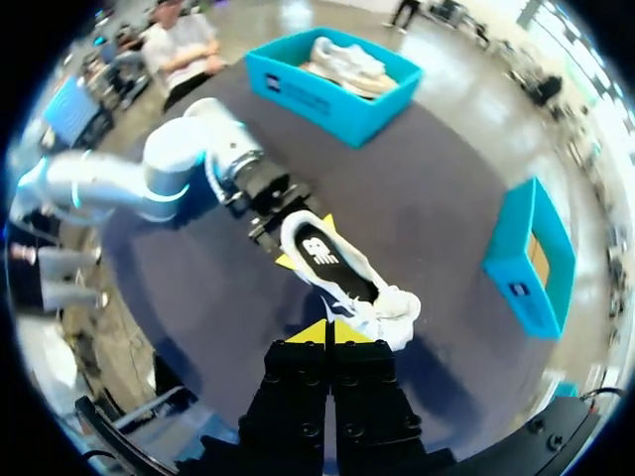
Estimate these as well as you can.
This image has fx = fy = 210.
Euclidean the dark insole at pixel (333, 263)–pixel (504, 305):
0.482 metres
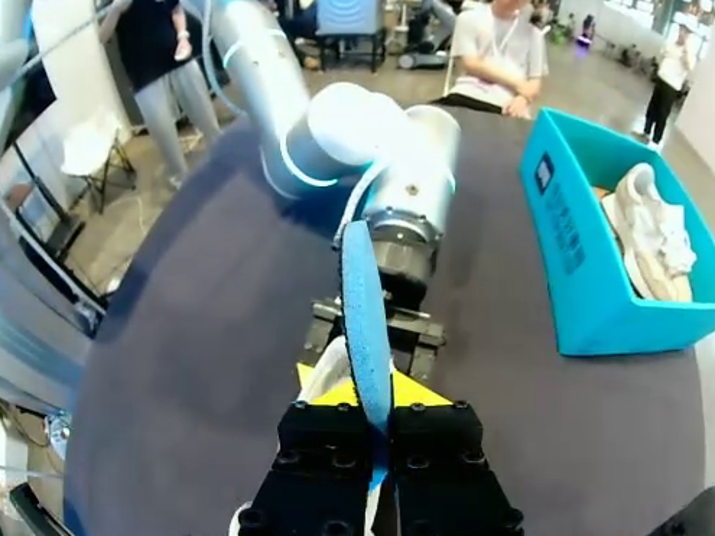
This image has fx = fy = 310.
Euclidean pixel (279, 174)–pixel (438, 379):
0.312 metres
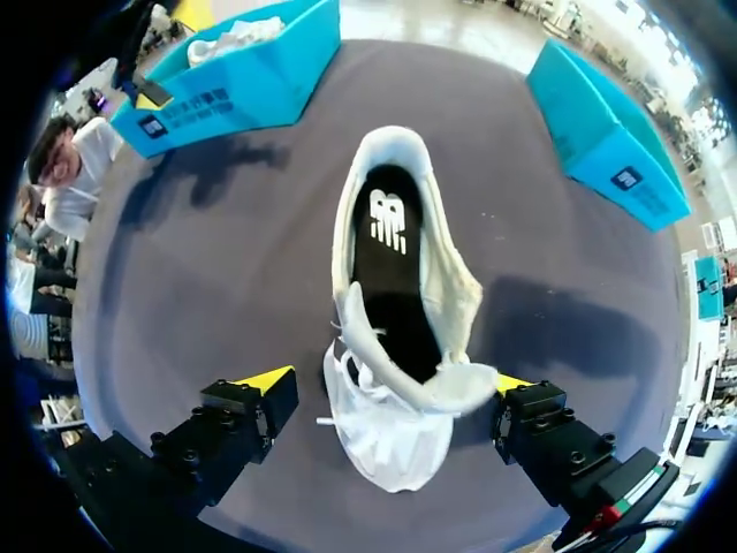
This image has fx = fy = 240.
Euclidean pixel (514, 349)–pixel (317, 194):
0.272 metres
